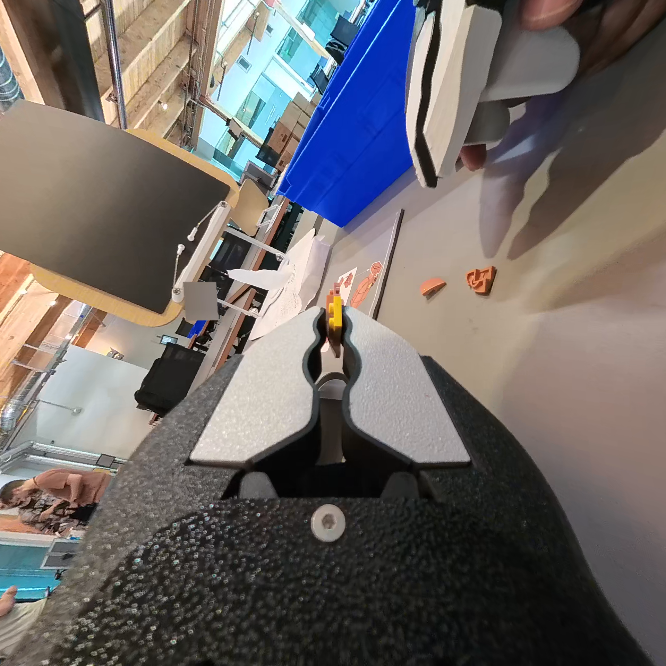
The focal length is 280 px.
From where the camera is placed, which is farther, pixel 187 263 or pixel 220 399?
pixel 187 263

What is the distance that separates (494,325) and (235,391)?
0.13 metres

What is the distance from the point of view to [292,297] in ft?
1.28

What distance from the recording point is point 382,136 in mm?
284

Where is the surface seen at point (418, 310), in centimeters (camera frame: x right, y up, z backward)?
(6.1, 1.6, -19.8)

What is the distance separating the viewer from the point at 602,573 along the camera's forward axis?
82mm

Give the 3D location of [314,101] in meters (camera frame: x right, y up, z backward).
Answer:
(-0.168, 2.131, -2.571)

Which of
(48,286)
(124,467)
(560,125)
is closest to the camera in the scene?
(124,467)

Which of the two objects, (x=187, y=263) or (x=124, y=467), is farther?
(x=187, y=263)

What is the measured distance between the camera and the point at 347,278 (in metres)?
0.32

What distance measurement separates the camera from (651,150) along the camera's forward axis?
0.395 ft

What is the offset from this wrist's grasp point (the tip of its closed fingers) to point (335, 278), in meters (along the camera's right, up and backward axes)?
(0.004, 0.058, -0.207)

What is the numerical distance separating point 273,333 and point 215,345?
203.8cm

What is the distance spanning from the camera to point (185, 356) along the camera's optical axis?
2.52m

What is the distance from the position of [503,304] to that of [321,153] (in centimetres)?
27.2

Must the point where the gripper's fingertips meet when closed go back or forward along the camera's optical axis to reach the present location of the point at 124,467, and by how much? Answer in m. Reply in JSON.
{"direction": "back", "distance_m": 0.082}

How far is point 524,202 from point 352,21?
570.0 centimetres

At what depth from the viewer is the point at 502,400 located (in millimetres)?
126

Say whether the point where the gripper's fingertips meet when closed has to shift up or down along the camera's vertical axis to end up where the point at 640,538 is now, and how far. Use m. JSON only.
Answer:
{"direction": "down", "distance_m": 0.069}

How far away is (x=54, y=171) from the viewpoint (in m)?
0.50

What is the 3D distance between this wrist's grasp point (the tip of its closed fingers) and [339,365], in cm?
10.7

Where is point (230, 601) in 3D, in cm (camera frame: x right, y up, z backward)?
(-1.5, -3.9, -4.0)

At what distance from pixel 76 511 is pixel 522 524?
4.44 meters

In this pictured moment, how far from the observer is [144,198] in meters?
0.51

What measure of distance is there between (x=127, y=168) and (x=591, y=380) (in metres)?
0.70

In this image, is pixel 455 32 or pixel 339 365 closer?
pixel 455 32

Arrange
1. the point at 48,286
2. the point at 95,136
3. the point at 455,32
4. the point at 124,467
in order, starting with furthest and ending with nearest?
the point at 95,136 > the point at 48,286 > the point at 455,32 > the point at 124,467
